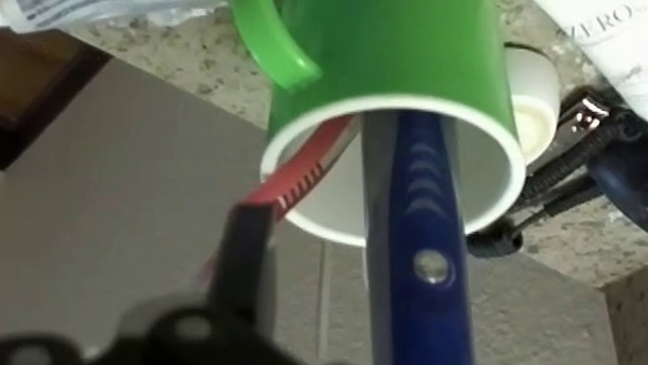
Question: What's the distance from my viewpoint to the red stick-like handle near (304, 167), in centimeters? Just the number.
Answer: 26.0

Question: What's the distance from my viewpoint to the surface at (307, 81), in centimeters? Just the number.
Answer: 24.4

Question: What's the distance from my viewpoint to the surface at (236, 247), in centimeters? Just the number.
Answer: 13.9

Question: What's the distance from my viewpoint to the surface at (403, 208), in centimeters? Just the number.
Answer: 22.8

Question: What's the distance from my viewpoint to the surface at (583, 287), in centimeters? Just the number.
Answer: 51.2

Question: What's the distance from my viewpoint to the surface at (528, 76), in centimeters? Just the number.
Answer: 32.6

